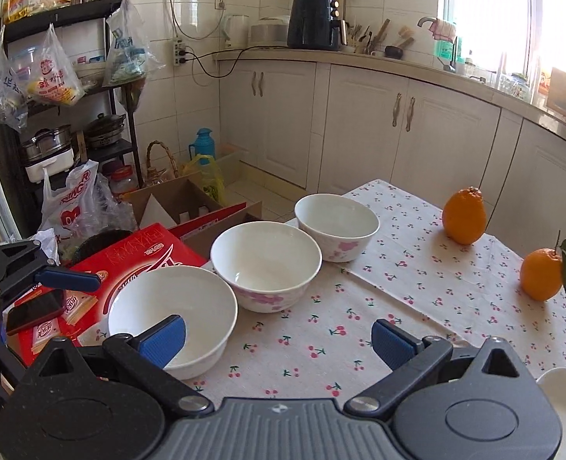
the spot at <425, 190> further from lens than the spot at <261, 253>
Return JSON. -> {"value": true}
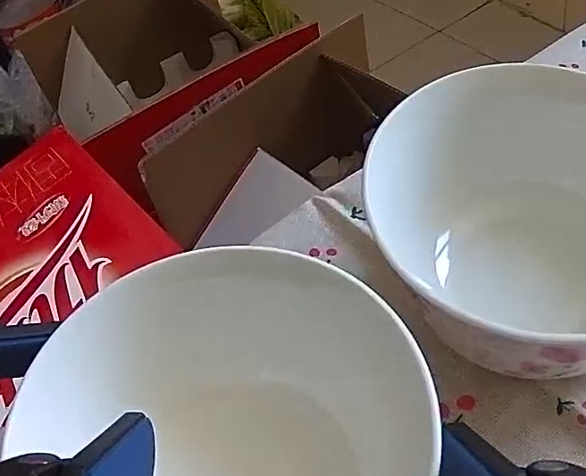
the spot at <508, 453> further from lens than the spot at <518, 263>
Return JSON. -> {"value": false}
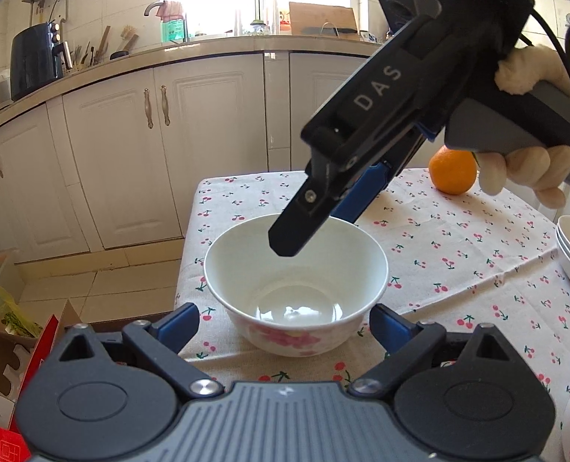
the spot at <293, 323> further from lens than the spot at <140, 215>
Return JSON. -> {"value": false}
